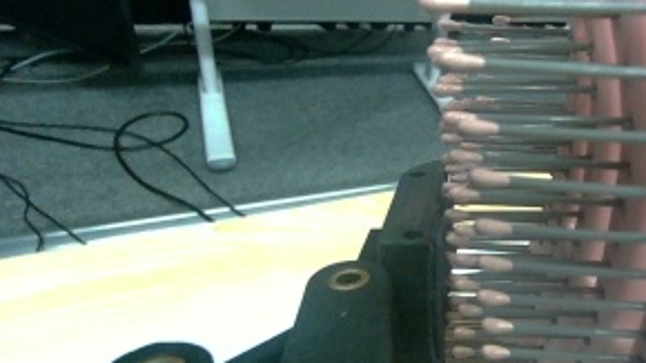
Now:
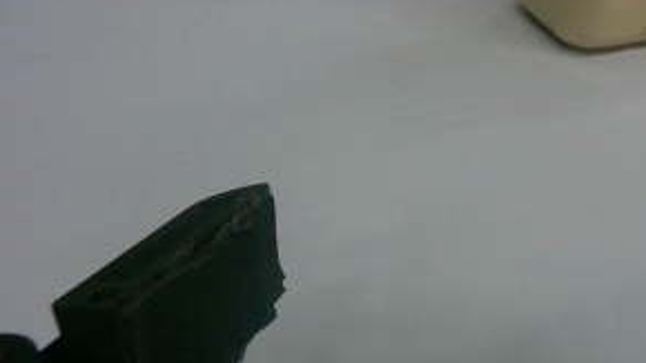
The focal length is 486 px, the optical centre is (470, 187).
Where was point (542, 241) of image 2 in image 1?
out of view
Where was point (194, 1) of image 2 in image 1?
out of view
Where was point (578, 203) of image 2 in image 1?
out of view
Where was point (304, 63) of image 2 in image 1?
out of view
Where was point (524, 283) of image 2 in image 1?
out of view
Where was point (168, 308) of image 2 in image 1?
on the gripper
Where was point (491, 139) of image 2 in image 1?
out of view
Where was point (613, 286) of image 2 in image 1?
out of view
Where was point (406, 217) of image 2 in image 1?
out of view
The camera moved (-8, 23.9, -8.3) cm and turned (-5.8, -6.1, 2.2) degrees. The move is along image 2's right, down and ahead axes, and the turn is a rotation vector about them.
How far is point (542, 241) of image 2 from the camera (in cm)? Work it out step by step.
In image 1: out of view, so can't triangulate
Estimated depth ≈ 18.2 cm
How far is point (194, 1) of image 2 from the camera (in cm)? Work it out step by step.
In image 1: out of view, so can't triangulate
Estimated depth ≈ 28.8 cm
